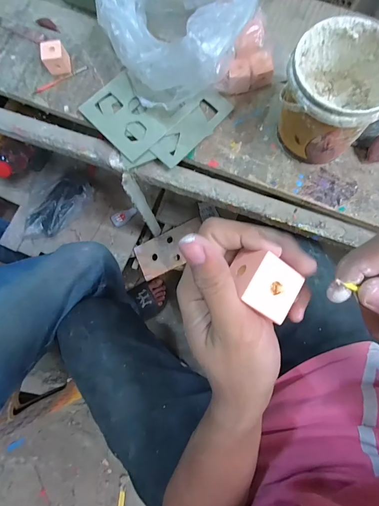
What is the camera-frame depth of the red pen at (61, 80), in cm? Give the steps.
Edge pixels: (34, 92), (88, 67)
Real span parallel to the image plane: about 9.1 cm
Span in the image = sqrt((88 - 34)^2 + (92 - 67)^2) = 60 px
Focal length: about 290 px
Distance = focal length * real span / span in the image = 290 * 9.1 / 60 = 44.0 cm
